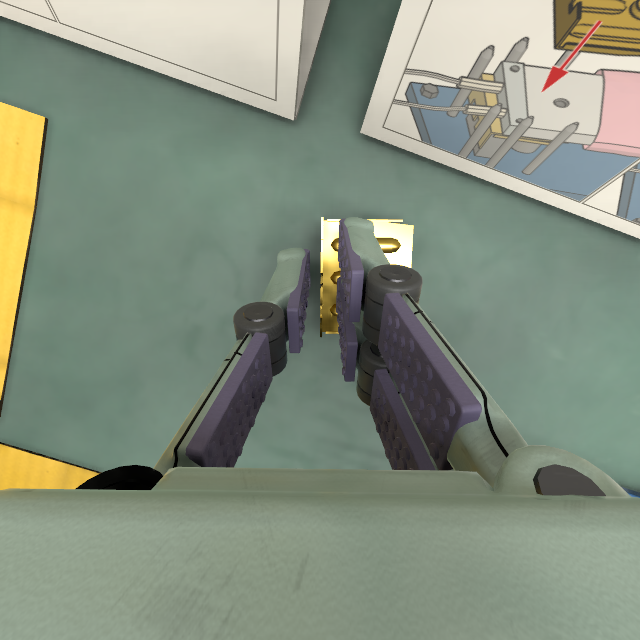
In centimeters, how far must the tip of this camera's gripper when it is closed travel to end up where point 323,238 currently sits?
4.8

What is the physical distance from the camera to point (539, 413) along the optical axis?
0.185 metres

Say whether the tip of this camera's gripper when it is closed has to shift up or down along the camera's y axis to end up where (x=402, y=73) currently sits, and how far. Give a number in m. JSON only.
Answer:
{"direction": "up", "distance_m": 0.083}

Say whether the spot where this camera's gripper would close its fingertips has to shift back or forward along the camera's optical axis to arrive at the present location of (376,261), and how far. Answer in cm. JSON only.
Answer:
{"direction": "back", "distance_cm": 3.3}

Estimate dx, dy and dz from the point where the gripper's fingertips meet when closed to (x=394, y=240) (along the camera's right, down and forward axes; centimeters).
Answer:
(3.7, -2.7, 3.7)

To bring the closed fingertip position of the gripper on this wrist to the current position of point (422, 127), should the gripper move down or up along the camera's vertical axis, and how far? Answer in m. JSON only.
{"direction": "up", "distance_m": 0.072}

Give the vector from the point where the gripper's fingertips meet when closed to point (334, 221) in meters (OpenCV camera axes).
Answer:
(0.006, -0.037, 0.036)

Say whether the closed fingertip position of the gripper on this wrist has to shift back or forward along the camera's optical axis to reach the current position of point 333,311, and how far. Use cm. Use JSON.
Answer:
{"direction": "forward", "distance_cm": 4.4}

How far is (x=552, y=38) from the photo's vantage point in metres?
0.105

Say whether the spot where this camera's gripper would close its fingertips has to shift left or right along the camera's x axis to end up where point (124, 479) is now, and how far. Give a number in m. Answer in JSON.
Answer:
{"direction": "left", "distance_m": 0.034}

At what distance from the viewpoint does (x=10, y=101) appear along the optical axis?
0.524ft

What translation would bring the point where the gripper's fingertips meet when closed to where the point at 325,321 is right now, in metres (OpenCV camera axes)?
(0.001, 0.014, 0.046)

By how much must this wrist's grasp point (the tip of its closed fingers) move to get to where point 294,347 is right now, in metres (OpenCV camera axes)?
(-0.010, 0.022, -0.022)

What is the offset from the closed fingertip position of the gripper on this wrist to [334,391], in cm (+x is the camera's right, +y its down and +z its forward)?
(0.7, 5.3, 5.4)

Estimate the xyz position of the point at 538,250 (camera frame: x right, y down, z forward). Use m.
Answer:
(0.113, -0.036, 0.169)

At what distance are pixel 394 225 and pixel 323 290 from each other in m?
0.049

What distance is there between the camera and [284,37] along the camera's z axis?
0.124 metres

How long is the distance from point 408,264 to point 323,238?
0.046m

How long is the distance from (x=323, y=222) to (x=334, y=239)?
1.0cm

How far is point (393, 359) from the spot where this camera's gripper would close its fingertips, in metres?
0.057
